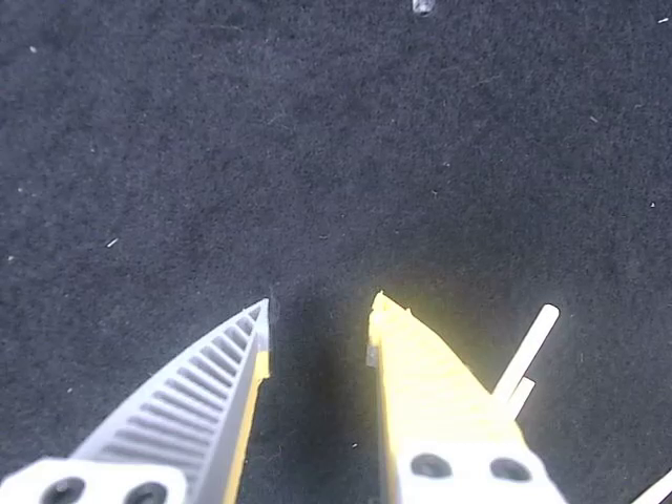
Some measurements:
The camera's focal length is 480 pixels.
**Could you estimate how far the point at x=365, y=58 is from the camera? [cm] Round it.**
It's about 15 centimetres away.

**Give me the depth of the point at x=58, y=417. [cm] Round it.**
About 13 centimetres from the camera.

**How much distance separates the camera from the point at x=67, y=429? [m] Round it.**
Depth: 0.13 metres.

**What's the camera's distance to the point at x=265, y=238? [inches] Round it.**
6 inches or so.

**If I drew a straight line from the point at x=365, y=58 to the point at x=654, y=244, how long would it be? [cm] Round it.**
Close to 12 centimetres.

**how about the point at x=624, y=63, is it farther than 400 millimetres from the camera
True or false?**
false

